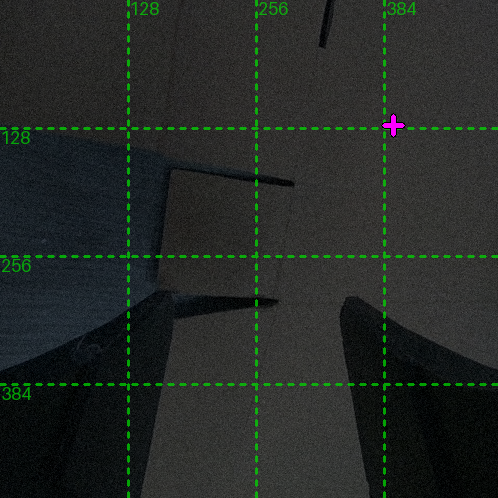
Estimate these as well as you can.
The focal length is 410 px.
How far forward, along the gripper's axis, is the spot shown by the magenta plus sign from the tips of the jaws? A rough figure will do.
0.11m
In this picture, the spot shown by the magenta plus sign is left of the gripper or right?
Right
